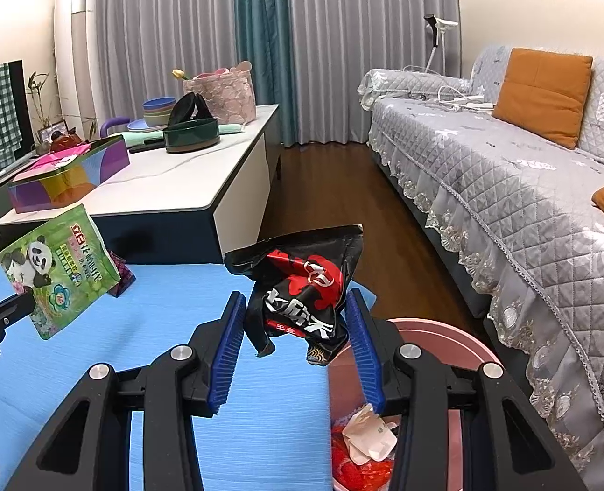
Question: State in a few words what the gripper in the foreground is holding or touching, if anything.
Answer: A black and red wrapper.

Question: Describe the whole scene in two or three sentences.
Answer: This is a living room with a dark wood floor, gray and teal curtains, and a sofa with a quilted gray cover along the right side. On the left, a white-topped table holds bowls, a basket and a colorful box, with a light blue surface in front of it. In the foreground, a gripper holds a crumpled package beside a round pink container with trash in it, and another package with a panda on it is at the left.

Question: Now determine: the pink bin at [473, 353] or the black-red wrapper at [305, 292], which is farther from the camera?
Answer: The pink bin

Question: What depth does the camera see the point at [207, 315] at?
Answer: 32.9 cm

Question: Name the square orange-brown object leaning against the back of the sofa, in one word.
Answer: Pillow

